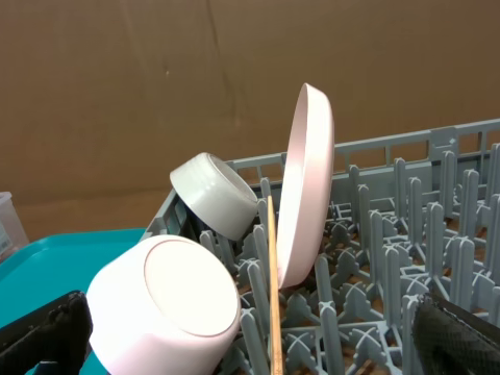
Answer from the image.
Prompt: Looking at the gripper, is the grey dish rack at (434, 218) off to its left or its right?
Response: Right

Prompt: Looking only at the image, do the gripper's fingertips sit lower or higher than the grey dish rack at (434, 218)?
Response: Lower

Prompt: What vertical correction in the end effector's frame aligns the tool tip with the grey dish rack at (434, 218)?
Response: 0.076 m down

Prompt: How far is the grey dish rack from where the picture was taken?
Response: 0.293 m

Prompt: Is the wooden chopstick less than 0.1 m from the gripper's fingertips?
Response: No

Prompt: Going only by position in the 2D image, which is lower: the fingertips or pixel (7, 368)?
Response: Pixel (7, 368)

